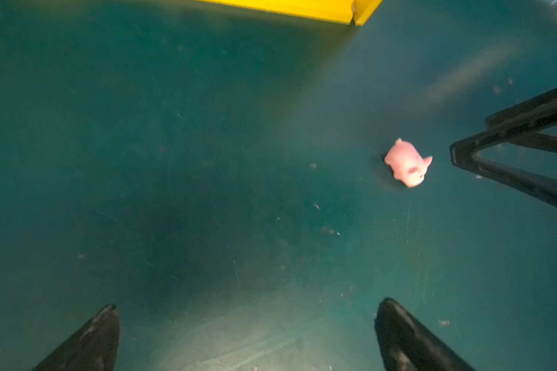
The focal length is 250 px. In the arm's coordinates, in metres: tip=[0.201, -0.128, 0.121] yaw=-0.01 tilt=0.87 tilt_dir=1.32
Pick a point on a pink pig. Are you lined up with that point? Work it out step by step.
Pink pig: at (405, 160)
Going straight down, the gripper lands at: (203, 293)
Error right in the picture ~ 0.201 m
Error up in the picture ~ 0.112 m
Picture right, in the arm's axes = (cos(yaw), sin(yaw)) = (cos(-0.01), sin(-0.01)) = (1.000, -0.010)
Picture up, in the arm's axes = (-sin(yaw), cos(yaw)) = (0.010, 1.000)
Move = error right * picture right + error up * picture up = 0.201 * (1.000, -0.010) + 0.112 * (0.010, 1.000) = (0.202, 0.110) m
Goal = tip + move = (0.201, -0.128) + (0.202, 0.110) = (0.403, -0.018) m
Length of the move = sqrt(0.202**2 + 0.110**2) = 0.230 m
Lined up (within 0.02 m)? 0.230 >= 0.02, so no
